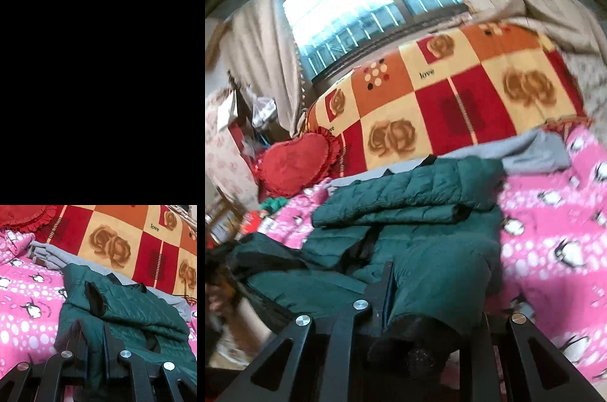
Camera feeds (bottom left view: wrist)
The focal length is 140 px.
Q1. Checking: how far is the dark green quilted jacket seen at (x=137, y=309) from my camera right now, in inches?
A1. 12 inches.

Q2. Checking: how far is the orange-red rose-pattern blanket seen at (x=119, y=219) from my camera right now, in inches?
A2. 22 inches.

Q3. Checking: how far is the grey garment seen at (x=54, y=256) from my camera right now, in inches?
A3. 18 inches.

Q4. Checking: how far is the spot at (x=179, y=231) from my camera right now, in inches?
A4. 26 inches.

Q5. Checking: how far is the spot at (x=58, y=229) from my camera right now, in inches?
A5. 20 inches.

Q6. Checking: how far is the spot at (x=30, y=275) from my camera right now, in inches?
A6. 15 inches.

